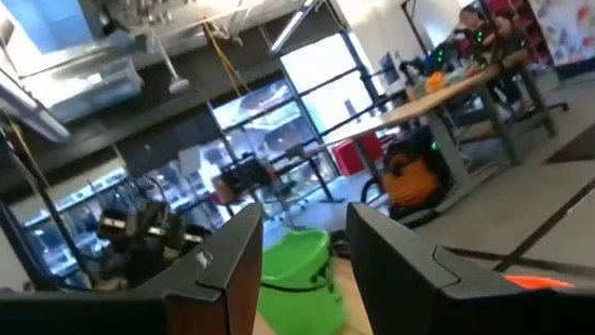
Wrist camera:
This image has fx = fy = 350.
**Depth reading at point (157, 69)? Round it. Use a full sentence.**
Point (157, 69) appears at a camera distance of 4.7 meters.

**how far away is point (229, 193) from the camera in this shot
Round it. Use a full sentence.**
The camera's distance to point (229, 193) comes out to 4.8 meters.

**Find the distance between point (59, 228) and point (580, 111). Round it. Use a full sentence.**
The direct distance between point (59, 228) and point (580, 111) works out to 5.6 meters.

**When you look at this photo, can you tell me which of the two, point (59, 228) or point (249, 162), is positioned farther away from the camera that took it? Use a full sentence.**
Of point (59, 228) and point (249, 162), the one sitting further away is point (249, 162).

